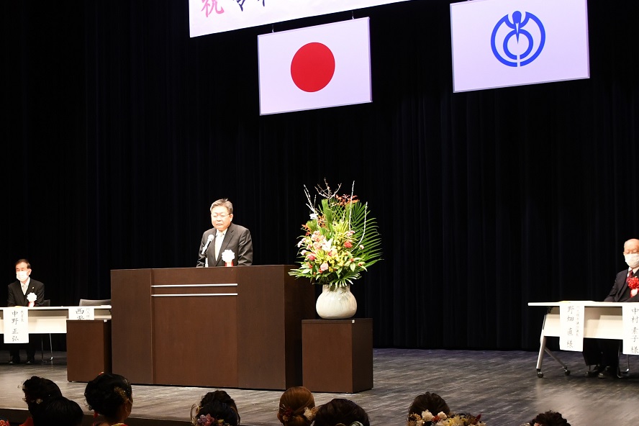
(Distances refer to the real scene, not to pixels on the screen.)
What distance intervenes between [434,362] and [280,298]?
2.73 metres

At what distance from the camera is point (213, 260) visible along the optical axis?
703cm

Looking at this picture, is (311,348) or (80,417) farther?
(311,348)

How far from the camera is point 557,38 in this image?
8.39 meters

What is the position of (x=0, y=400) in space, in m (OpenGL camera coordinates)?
(-2.14, -1.26, -6.08)

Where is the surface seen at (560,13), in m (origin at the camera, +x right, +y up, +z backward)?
(2.13, 1.78, -8.40)

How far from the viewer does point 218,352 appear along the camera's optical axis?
259 inches

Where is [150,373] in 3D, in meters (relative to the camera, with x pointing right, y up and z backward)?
(-1.26, -1.20, -6.82)

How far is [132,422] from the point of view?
17.0 ft

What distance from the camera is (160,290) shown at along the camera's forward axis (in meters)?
6.82

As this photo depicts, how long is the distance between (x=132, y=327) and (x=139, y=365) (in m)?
0.28

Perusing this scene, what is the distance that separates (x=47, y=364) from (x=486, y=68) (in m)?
5.16

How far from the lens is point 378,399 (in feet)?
19.5

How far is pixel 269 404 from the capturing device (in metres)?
5.68

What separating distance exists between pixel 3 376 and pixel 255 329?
281 cm

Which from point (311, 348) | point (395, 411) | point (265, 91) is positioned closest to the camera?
point (395, 411)

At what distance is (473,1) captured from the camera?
8835 mm

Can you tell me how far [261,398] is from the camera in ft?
19.7

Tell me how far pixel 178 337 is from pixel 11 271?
5.04 meters

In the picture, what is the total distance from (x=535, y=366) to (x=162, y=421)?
3938mm

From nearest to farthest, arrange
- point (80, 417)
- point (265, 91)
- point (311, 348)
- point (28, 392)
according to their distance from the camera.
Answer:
point (80, 417) < point (28, 392) < point (311, 348) < point (265, 91)

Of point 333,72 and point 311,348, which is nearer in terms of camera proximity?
point 311,348

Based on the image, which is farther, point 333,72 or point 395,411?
point 333,72
